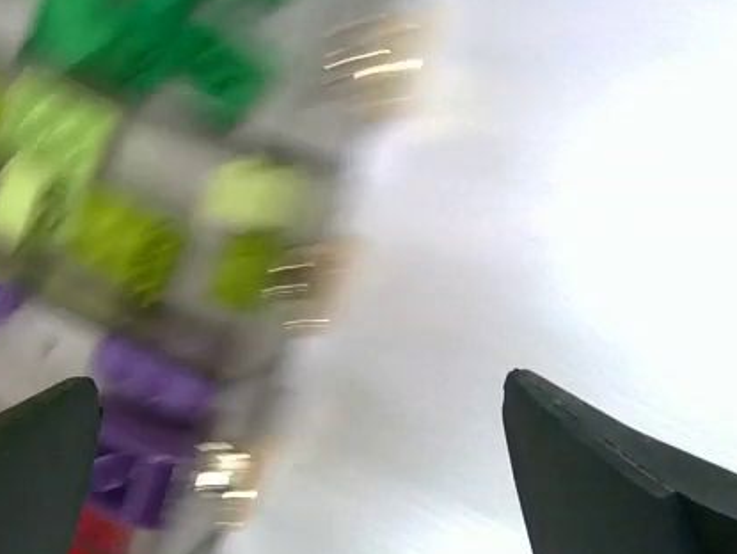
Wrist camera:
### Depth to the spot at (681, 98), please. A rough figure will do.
Roughly 25 centimeters from the viewpoint.

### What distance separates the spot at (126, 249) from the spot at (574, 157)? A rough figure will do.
They're about 18 centimeters apart.

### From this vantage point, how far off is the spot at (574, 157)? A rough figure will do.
Estimated at 26 centimeters.

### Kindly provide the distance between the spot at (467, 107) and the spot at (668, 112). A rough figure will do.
approx 7 centimeters

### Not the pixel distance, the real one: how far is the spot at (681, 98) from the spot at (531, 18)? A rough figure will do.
About 6 centimeters, straight-line.

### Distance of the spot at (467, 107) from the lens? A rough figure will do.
27 centimeters or so.

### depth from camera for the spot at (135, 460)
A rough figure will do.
Around 26 centimeters.

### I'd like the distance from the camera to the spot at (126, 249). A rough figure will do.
Maybe 28 centimeters.

